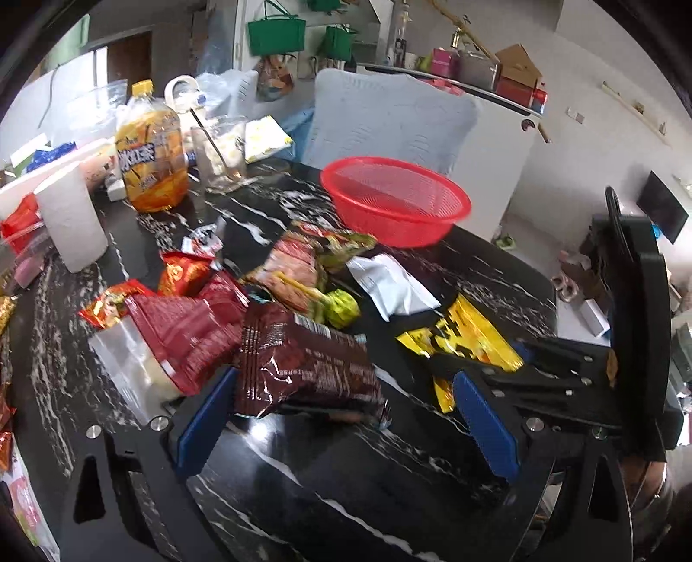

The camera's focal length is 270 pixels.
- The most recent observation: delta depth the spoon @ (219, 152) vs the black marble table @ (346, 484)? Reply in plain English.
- 16.9 cm, approximately.
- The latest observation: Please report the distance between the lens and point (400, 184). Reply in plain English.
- Around 35.4 cm.
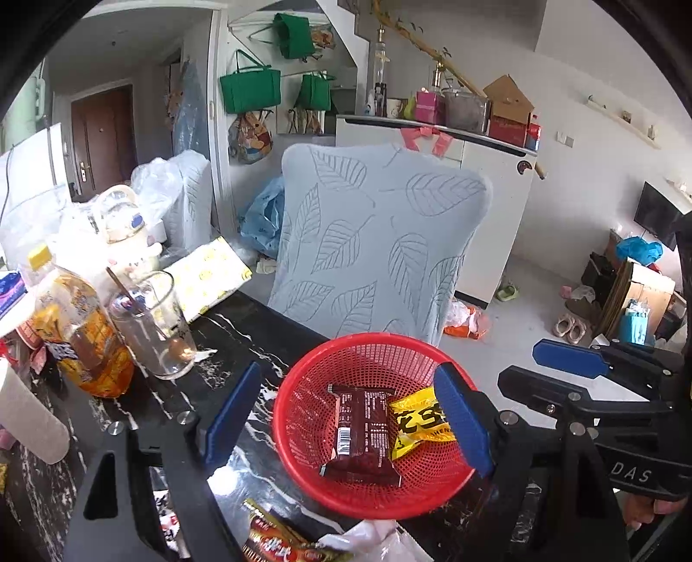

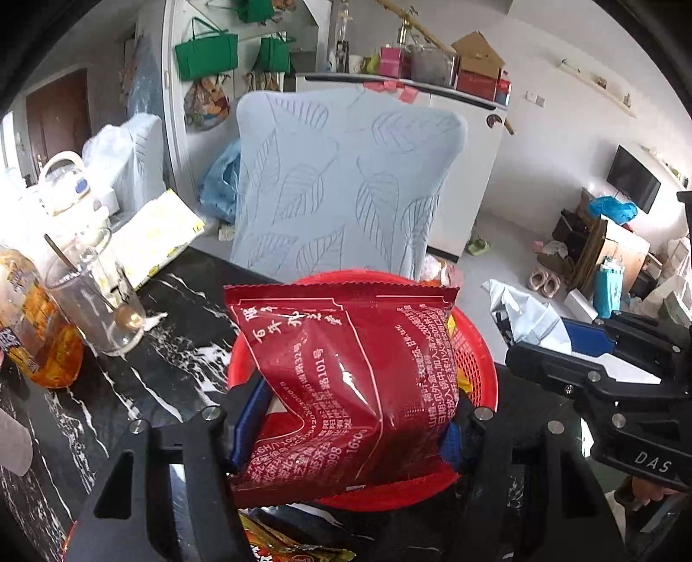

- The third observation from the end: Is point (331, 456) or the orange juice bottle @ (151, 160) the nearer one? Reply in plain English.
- Should be point (331, 456).
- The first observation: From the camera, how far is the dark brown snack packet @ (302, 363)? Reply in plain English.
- Close to 11.6 cm.
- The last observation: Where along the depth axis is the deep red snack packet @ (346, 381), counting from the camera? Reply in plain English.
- Its depth is about 7.6 cm.
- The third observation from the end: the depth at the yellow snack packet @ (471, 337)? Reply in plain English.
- Estimated at 16.9 cm.
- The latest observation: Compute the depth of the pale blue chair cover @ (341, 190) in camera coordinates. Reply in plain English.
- It's roughly 44.5 cm from the lens.
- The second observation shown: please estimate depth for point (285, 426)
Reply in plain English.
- Maybe 18.1 cm.
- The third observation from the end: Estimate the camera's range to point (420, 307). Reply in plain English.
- Point (420, 307) sits about 22.5 cm away.
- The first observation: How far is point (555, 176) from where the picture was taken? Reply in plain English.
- 167.4 cm or so.
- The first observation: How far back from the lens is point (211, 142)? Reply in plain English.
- It's 28.3 cm away.
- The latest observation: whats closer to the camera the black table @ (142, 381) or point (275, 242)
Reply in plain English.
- The closer one is the black table @ (142, 381).
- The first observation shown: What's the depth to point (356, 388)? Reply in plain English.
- I'd estimate 13.3 cm.
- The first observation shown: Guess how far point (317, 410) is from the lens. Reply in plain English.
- 13.1 cm, roughly.
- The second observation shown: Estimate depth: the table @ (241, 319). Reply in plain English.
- Its depth is about 35.1 cm.
